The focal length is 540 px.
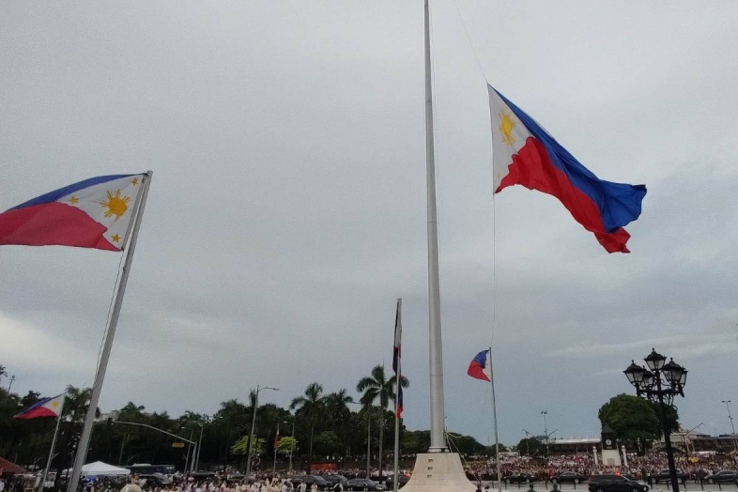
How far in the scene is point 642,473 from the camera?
46732 millimetres

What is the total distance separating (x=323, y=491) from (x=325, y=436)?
33.2 m

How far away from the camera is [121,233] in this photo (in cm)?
907

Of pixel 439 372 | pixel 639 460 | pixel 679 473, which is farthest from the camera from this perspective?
pixel 639 460

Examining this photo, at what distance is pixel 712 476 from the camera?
44.1 meters

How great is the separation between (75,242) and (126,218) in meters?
0.77

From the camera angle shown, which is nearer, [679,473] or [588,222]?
[588,222]

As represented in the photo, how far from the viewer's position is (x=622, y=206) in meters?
11.1

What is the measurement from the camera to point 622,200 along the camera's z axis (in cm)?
1109

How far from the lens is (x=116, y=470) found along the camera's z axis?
45676 mm

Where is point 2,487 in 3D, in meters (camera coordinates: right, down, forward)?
(-30.40, 20.33, 50.48)

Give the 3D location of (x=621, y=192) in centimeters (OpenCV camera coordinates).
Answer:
(547, -114, 1116)

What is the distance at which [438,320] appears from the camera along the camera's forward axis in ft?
85.1

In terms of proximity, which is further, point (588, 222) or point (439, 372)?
point (439, 372)

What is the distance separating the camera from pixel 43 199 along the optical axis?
29.1 ft

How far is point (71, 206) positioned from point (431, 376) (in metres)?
19.2

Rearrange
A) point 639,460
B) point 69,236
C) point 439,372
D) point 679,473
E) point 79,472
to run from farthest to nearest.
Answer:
point 639,460 → point 679,473 → point 439,372 → point 69,236 → point 79,472

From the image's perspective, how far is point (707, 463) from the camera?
64021 millimetres

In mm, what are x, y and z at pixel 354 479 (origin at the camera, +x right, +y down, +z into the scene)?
(-947, 19883, 47339)

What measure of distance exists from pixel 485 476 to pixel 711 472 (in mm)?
22154

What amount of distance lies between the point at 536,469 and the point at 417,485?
35439mm

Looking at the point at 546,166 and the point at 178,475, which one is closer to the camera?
the point at 546,166

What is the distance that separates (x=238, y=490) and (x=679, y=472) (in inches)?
1628
